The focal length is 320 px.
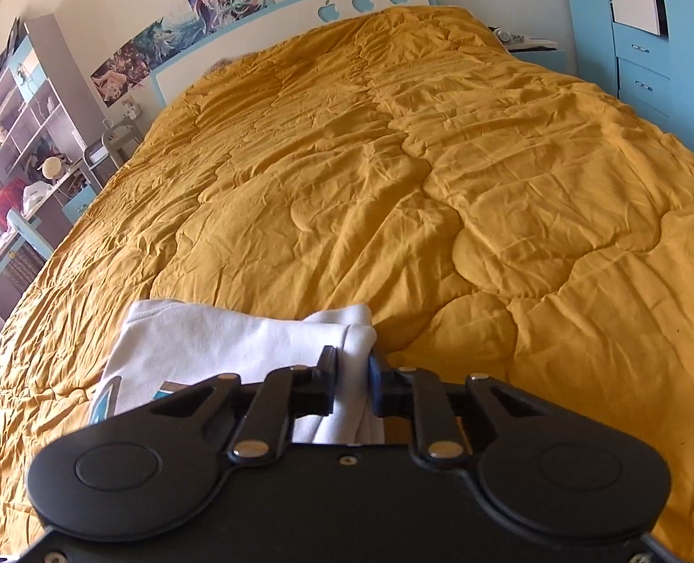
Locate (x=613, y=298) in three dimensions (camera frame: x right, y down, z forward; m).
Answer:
(0.171, 0.012, 0.160)

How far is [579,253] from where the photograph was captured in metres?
0.195

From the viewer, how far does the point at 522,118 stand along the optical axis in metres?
0.363

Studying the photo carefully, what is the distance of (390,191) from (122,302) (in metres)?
0.376

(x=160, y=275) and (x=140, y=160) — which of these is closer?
(x=160, y=275)

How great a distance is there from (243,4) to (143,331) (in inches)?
69.42

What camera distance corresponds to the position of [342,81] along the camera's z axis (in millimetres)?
944

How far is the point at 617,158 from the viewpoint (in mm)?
251

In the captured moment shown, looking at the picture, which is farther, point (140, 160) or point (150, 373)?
point (140, 160)

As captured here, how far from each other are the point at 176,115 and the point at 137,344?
1356mm

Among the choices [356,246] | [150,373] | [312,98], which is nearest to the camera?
[150,373]

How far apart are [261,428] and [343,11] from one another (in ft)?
5.714

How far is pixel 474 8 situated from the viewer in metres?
1.142

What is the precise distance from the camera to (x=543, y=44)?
98.3cm

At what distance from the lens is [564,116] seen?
0.349 m

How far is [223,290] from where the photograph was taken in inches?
12.27

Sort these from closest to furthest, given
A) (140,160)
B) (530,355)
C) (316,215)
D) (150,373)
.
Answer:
(530,355)
(150,373)
(316,215)
(140,160)

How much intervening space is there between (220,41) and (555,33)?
183.2 centimetres

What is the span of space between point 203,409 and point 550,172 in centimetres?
34.2

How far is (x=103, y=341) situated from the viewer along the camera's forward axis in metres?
0.331

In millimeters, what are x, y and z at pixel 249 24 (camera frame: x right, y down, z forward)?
(-497, -1302, 1236)

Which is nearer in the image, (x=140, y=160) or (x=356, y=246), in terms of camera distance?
(x=356, y=246)

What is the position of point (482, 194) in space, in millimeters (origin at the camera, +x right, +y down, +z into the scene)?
(124, -80, 277)
